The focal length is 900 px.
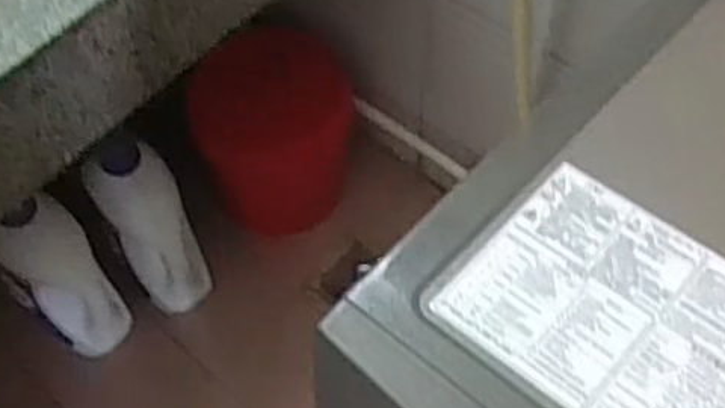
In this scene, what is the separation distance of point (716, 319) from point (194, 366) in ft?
3.556

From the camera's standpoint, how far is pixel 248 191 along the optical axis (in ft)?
4.886

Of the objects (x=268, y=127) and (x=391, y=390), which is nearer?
(x=391, y=390)

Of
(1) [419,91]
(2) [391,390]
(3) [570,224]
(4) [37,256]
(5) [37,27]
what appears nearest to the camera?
(2) [391,390]

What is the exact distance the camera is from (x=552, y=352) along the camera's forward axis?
0.557m

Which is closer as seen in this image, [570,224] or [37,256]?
[570,224]

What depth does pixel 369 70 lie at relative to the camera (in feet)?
4.950

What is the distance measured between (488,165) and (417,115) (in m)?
0.893

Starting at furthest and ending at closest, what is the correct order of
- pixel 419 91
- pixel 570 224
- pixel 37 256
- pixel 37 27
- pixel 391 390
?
pixel 419 91, pixel 37 256, pixel 37 27, pixel 570 224, pixel 391 390

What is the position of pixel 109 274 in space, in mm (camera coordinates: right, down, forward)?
(-400, 111, 1416)

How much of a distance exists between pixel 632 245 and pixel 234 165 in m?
0.951

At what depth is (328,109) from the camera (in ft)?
4.982

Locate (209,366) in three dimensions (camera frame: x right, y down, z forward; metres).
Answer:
(-0.258, 0.274, 1.511)

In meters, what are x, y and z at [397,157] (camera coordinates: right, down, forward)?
(0.062, -0.080, 1.577)

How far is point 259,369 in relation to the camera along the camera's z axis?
5.060 feet

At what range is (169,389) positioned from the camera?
59.10 inches

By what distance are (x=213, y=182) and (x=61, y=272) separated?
0.905 feet

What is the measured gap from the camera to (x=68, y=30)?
81.2cm

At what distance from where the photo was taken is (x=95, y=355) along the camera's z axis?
4.769ft

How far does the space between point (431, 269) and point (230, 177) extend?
91.9 cm

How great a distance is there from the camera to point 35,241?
133.7 cm

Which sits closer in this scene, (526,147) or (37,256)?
(526,147)

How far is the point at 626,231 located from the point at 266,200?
3.167 feet
